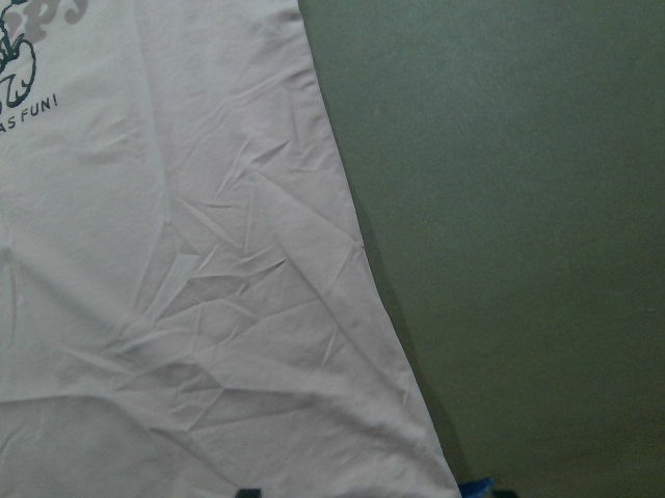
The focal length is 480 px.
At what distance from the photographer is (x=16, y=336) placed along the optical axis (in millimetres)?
309

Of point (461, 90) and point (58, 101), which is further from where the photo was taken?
point (58, 101)

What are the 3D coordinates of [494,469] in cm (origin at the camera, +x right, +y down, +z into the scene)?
(7.3, 10.2, 22.0)

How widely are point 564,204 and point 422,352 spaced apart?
0.333 ft

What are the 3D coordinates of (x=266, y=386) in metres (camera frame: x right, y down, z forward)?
(-0.036, 0.075, 0.258)

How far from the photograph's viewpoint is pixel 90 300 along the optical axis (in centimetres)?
30.0

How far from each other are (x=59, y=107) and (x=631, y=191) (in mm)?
366

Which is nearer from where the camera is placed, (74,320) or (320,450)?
(320,450)

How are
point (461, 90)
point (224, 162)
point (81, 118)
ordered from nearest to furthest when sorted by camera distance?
point (461, 90) → point (224, 162) → point (81, 118)

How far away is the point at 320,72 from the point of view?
293 millimetres

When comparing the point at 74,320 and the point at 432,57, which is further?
the point at 74,320

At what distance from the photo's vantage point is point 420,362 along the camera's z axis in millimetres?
240

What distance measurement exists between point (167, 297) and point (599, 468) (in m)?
0.238

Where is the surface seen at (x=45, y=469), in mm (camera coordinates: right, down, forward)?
(-171, 132, 283)

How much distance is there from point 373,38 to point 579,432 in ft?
0.776

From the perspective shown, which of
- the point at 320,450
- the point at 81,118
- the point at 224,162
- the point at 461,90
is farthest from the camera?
the point at 81,118

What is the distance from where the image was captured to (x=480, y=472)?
0.726ft

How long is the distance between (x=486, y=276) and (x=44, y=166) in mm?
304

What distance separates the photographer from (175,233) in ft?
0.967

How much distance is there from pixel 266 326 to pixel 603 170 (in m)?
0.191

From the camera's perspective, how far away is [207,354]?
0.890 feet

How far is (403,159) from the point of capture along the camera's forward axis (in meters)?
0.266

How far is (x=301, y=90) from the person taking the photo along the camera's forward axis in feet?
0.962
